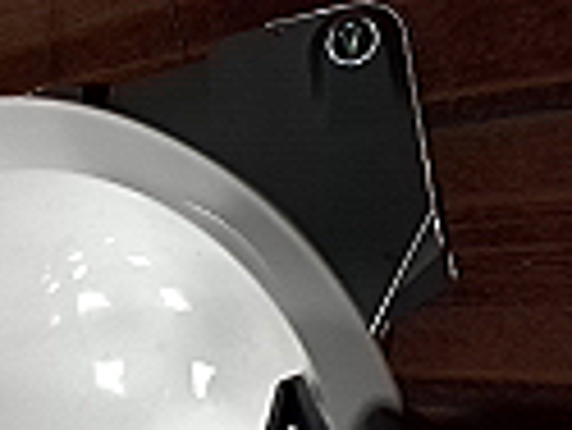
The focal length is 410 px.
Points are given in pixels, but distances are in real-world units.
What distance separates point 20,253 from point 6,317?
0.025 meters

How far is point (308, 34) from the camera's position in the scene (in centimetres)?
44.3

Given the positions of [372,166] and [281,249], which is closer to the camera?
[281,249]

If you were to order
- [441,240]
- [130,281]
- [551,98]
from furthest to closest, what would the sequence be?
[551,98]
[441,240]
[130,281]

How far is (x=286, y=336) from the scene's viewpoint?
0.125m

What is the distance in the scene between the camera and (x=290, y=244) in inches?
4.79

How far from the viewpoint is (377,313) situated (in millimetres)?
388

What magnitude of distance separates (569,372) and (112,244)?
2.210 feet

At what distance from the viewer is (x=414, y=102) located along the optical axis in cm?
42.0

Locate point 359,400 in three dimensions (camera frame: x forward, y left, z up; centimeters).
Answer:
(11.3, -2.0, -5.0)

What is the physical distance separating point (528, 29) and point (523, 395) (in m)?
0.537

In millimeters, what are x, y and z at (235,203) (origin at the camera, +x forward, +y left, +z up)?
(125, 15, 3)

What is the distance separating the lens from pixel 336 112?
0.433m

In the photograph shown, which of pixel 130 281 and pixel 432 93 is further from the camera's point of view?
pixel 432 93

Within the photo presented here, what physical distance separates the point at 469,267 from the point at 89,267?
60.2 centimetres

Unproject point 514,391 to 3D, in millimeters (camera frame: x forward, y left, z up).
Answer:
(611, -327, -254)

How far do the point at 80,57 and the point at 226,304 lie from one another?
0.922m

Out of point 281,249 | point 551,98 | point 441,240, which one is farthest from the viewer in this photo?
point 551,98

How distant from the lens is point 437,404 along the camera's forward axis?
2.094 ft

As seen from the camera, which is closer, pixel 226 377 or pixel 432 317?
pixel 226 377

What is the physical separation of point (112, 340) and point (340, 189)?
0.309 m

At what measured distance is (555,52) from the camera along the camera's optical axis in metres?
0.624

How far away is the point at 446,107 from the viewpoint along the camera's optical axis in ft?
2.157
